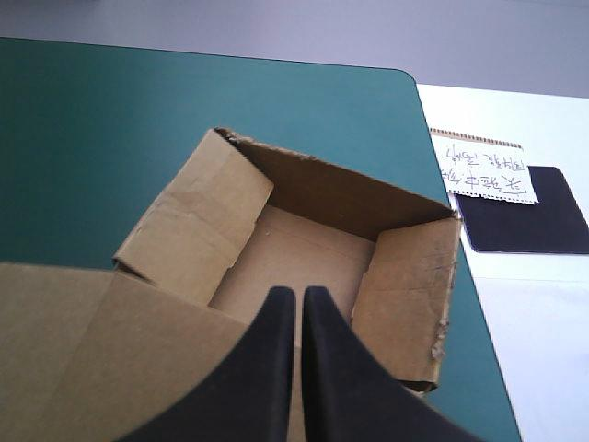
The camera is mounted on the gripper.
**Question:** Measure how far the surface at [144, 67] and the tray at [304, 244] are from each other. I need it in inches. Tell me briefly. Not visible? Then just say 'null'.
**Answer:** Best guess: 13.6 in.

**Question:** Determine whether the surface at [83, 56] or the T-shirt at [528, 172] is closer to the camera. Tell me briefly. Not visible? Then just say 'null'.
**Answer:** null

